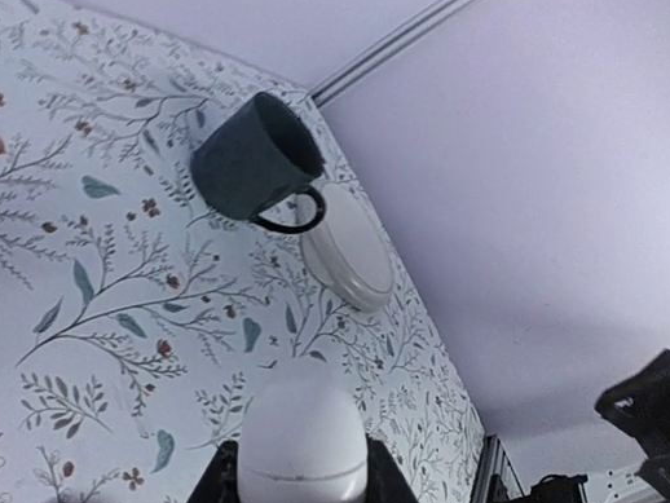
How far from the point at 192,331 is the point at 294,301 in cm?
13.8

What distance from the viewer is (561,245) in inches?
26.75

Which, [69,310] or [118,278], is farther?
[118,278]

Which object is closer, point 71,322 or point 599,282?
point 71,322

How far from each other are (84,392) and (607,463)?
0.863 metres

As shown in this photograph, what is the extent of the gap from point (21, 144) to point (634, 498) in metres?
1.067

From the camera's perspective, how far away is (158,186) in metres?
0.327

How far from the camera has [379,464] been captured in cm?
8.1

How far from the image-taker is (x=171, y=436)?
233mm

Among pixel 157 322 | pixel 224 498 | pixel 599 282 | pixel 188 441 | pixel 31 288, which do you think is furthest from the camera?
pixel 599 282

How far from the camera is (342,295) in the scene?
494mm

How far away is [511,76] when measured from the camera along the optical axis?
678mm

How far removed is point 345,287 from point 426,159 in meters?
0.368

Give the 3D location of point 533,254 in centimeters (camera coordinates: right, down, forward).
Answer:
(33.8, 0.6, 70.1)

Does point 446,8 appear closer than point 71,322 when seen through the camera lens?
No

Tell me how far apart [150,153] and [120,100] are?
0.057m

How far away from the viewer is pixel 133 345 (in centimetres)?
24.3

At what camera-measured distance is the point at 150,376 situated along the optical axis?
243 millimetres

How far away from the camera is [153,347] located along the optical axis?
0.255 meters

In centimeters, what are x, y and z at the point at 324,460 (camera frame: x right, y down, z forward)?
(-0.1, 3.5, 6.8)

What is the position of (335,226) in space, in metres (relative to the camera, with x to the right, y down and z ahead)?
(0.001, -0.028, 0.504)

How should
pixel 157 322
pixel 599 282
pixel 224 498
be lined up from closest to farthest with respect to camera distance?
pixel 224 498, pixel 157 322, pixel 599 282

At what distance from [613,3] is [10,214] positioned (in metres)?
0.874
